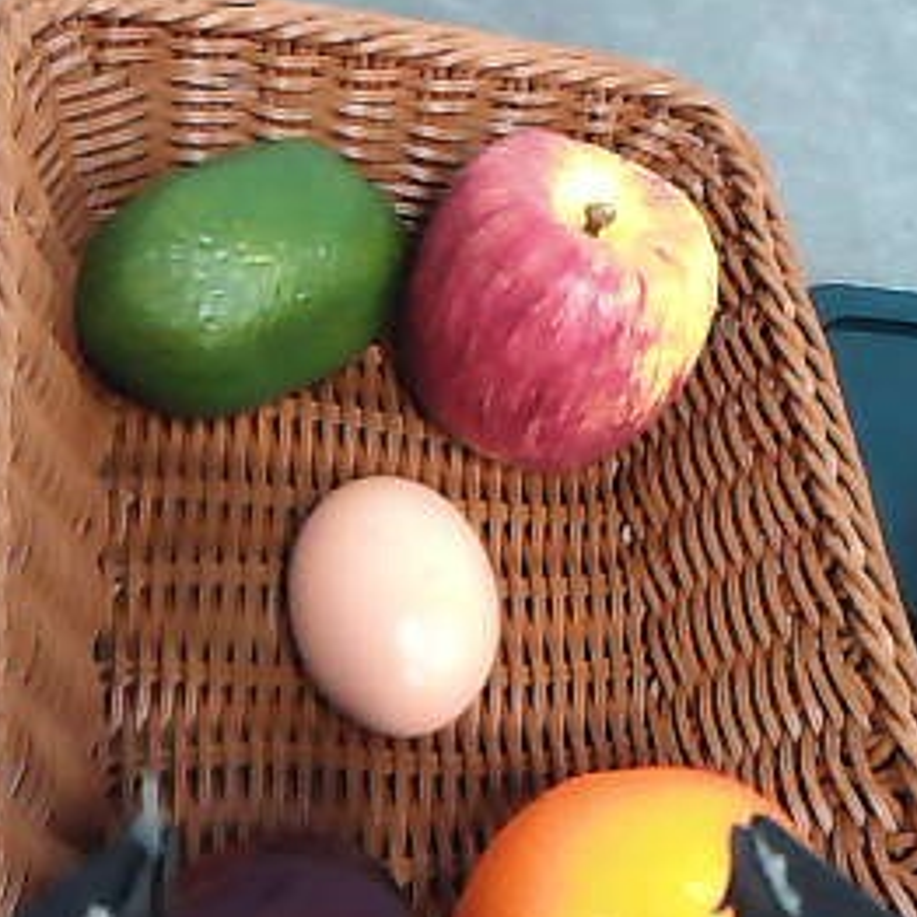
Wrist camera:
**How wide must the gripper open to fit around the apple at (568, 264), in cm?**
6.8 cm

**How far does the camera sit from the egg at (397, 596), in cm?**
32.3 cm

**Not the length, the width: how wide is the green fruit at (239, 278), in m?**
0.052 m

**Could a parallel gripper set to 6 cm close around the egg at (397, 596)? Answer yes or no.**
yes

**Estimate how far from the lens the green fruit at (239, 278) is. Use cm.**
33.7 cm

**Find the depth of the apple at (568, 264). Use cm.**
34.3 cm

